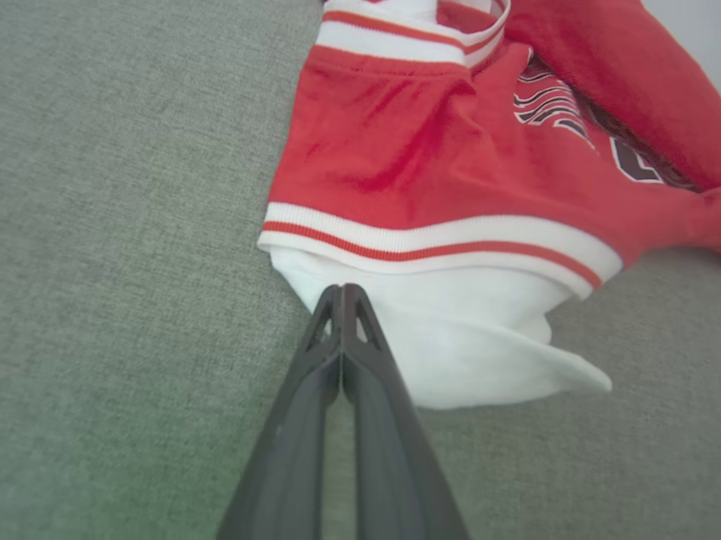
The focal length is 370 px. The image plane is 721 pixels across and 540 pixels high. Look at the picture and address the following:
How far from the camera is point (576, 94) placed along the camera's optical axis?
22.9cm

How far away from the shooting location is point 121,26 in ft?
0.463

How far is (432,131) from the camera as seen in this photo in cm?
14.3

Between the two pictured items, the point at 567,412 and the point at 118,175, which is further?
the point at 567,412

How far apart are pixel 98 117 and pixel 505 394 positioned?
162 mm

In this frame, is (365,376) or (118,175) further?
(118,175)

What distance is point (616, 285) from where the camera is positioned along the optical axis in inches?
6.73

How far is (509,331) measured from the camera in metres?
0.112

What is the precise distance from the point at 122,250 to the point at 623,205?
0.168 meters

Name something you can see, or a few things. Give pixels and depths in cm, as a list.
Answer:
- garment (411,151): 14.0 cm

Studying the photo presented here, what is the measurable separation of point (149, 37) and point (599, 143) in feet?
0.790

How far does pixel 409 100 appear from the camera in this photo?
14.0cm

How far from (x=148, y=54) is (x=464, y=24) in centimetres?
14.2

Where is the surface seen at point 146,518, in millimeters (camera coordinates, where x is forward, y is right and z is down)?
(84, -54, 64)

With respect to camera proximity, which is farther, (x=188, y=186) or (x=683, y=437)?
(x=683, y=437)

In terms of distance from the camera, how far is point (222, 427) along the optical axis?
0.097m

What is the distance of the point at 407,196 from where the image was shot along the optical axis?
138 millimetres

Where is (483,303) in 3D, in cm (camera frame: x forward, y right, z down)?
(11.4, 3.8, 1.0)
